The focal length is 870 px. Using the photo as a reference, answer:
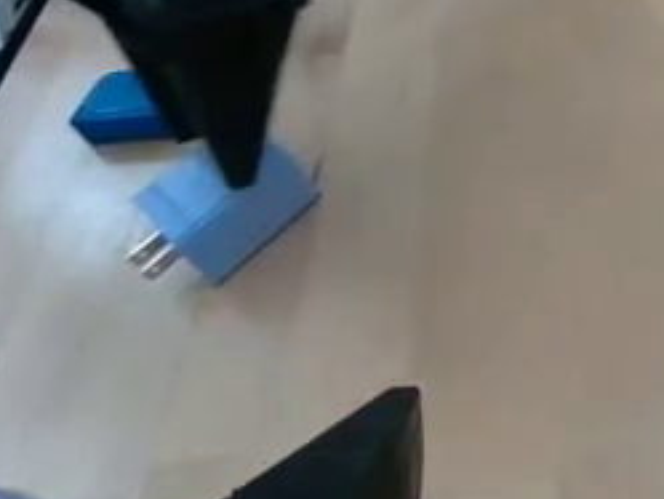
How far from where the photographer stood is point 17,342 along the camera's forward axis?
38.5cm

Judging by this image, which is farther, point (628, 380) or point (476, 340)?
point (476, 340)

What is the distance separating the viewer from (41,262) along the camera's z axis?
1.360 ft

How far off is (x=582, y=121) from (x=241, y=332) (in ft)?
0.483

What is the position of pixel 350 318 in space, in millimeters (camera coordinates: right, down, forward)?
(8, 24, 305)

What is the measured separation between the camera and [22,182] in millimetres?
467

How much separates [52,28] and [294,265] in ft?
1.032

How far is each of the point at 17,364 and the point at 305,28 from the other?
20.2cm

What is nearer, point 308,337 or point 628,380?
point 628,380

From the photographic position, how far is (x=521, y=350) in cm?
26.2

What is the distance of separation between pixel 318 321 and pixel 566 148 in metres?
0.109

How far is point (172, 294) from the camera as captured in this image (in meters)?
0.359

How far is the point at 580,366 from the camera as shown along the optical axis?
248mm

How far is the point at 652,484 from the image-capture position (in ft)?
0.705

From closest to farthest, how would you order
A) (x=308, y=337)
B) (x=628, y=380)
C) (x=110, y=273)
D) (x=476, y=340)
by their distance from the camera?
(x=628, y=380)
(x=476, y=340)
(x=308, y=337)
(x=110, y=273)

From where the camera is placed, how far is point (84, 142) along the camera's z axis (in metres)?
0.466

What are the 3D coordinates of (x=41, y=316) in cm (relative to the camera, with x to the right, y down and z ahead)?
(-11.6, 2.8, 38.9)

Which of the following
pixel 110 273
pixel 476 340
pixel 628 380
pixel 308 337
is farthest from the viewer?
pixel 110 273

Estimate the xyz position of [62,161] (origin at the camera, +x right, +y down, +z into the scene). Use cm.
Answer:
(-12.8, -4.3, 46.4)

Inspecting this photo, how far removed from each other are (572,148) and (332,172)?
10.2cm

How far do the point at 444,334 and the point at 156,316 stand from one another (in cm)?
12.6

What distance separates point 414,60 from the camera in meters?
0.384

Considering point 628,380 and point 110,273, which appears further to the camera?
point 110,273
